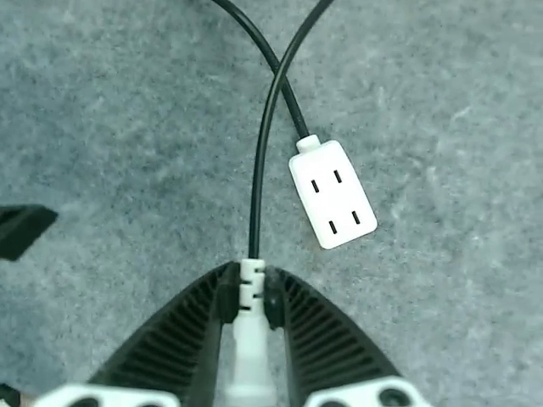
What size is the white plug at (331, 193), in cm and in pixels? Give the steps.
True size ≈ 5.6 cm
Edge pixels: (307, 137), (351, 239)
Apparent size = √((351 - 307)² + (239 - 137)²) = 111 px
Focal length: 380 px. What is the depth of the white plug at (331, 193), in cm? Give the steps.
Distance = focal length × true size / apparent size = 380 × 5.6 / 111 = 19.2 cm
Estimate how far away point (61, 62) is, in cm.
23.2
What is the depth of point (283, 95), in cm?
20.3
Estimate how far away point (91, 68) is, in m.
0.229
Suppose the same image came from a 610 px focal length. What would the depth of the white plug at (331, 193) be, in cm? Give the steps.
Distance = focal length × true size / apparent size = 610 × 5.6 / 111 = 30.8 cm
